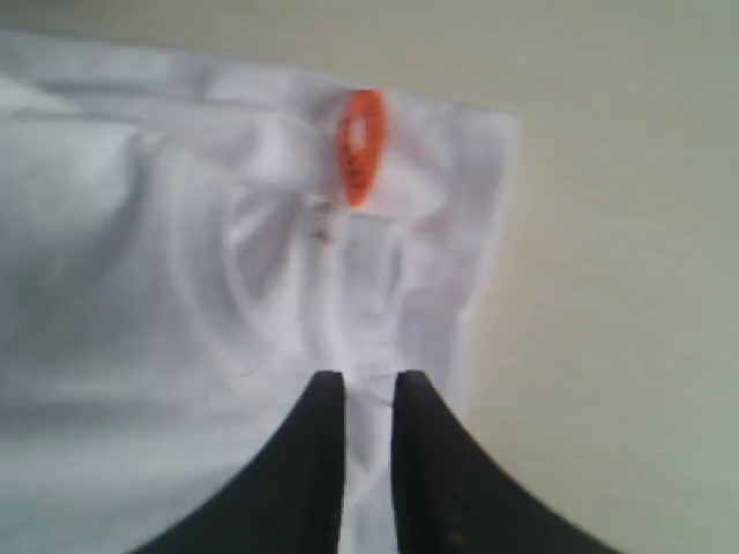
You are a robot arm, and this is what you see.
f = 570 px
- In this image, is the point at (651, 367) over 100 mm away from the camera? Answer yes or no.
- yes
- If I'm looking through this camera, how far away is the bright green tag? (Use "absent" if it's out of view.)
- absent
- Where in the image do you see a tag, and how far from the camera (in millimetres)? (Use "absent" if it's out of view.)
- (360, 149), 216 mm
